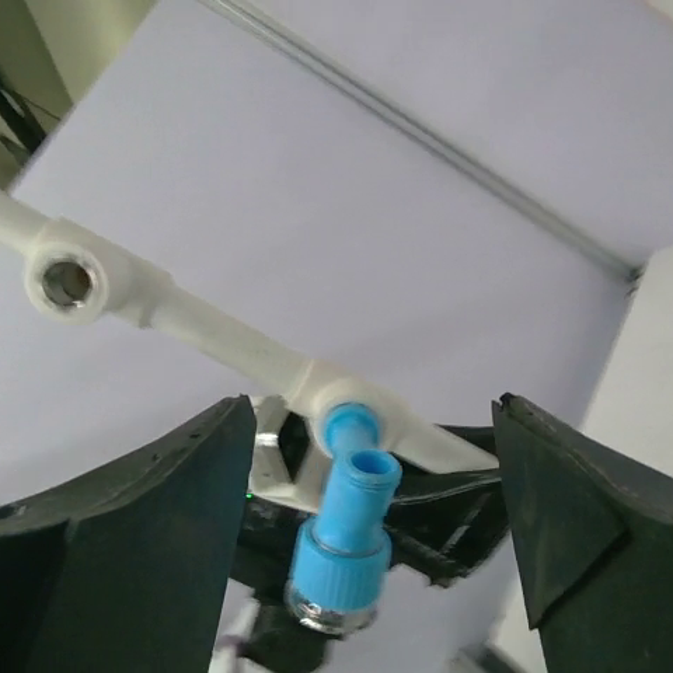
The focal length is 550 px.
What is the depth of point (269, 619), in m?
0.400
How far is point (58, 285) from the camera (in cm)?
25.4
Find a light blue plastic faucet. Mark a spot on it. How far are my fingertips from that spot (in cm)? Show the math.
Where the fingertips would meet: at (373, 408), depth ≈ 14.9 cm
Light blue plastic faucet: at (341, 561), depth ≈ 19.7 cm
Forward = object depth − fingertip depth = 19.7 − 14.9 = 4.8 cm
Right of the fingertips ≈ -1.2 cm
Down from the fingertips ≈ 6.1 cm
Straight-line distance = √(forward² + right² + down²) = √(4.8² + (-1.2)² + 6.1²) = 7.9 cm
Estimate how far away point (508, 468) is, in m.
0.138
